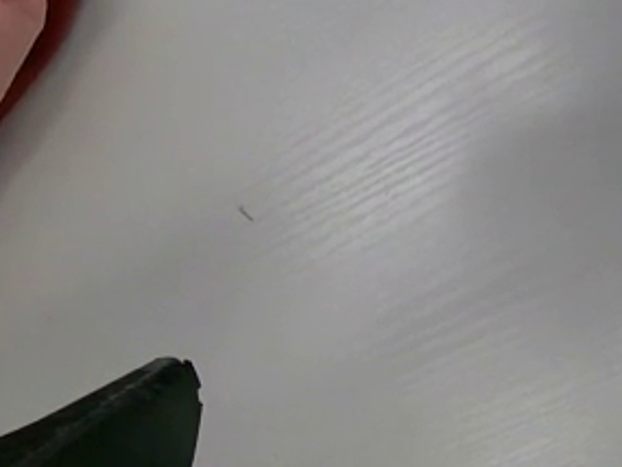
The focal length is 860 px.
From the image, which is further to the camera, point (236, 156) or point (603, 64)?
point (236, 156)

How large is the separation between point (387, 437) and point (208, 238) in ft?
0.33

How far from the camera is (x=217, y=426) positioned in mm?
340

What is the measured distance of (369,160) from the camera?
0.989 ft

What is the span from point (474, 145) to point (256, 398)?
0.420ft

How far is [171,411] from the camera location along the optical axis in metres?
0.14

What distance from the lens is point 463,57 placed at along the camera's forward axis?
0.28 metres

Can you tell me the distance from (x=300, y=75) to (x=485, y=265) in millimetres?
92

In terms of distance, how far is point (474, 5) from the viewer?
281mm

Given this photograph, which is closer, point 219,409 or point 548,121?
point 548,121

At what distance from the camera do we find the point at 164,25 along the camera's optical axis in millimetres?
315

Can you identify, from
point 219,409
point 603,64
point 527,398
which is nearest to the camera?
point 603,64

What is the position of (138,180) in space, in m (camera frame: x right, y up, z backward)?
(-0.061, 0.019, -0.330)

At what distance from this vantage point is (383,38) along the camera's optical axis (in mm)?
292

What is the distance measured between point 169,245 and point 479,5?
0.14 m

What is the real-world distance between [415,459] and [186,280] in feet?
0.36

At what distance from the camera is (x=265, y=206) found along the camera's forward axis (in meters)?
0.32

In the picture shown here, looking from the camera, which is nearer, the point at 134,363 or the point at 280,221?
the point at 280,221

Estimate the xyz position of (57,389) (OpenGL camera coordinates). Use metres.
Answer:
(-0.099, -0.063, -0.358)

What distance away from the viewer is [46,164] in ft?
1.12

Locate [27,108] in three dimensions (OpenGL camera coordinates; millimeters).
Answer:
(-102, 45, -338)

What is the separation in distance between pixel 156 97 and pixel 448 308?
0.423 feet

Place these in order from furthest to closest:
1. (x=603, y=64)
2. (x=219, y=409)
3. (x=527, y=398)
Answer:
(x=219, y=409)
(x=527, y=398)
(x=603, y=64)
